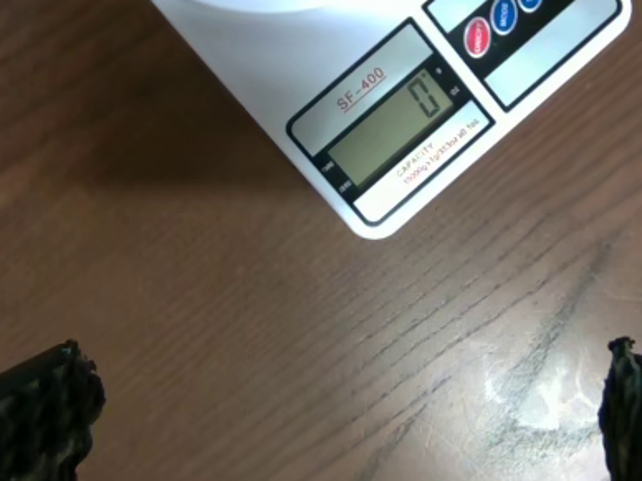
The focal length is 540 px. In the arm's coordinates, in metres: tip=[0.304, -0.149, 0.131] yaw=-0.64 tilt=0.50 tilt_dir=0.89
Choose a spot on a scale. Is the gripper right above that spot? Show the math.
Scale: at (392, 17)
Going straight down, the gripper lands at: (345, 284)
Error right in the image ≈ 0.018 m
Error up in the image ≈ 0.108 m
Image right, in the arm's axes = (cos(yaw), sin(yaw)) = (cos(-0.64), sin(-0.64)) = (0.802, -0.597)
Image up, in the arm's axes = (-sin(yaw), cos(yaw)) = (0.597, 0.802)
Move = error right * image right + error up * image up = 0.018 * (0.802, -0.597) + 0.108 * (0.597, 0.802) = (0.079, 0.076) m
Goal = tip + move = (0.304, -0.149) + (0.079, 0.076) = (0.383, -0.073) m
Length of the move = sqrt(0.079^2 + 0.076^2) = 0.110 m
Lined up (within 0.02 m)? 0.110 >= 0.02, so no
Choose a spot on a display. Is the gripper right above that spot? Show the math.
Display: at (414, 108)
Going straight down, the gripper lands at: (345, 284)
Error right in the image ≈ 0.028 m
Error up in the image ≈ 0.073 m
Image right, in the arm's axes = (cos(yaw), sin(yaw)) = (cos(-0.64), sin(-0.64)) = (0.802, -0.597)
Image up, in the arm's axes = (-sin(yaw), cos(yaw)) = (0.597, 0.802)
Move = error right * image right + error up * image up = 0.028 * (0.802, -0.597) + 0.073 * (0.597, 0.802) = (0.066, 0.042) m
Goal = tip + move = (0.304, -0.149) + (0.066, 0.042) = (0.370, -0.107) m
Length of the move = sqrt(0.066^2 + 0.042^2) = 0.078 m
Lined up (within 0.02 m)? 0.078 >= 0.02, so no
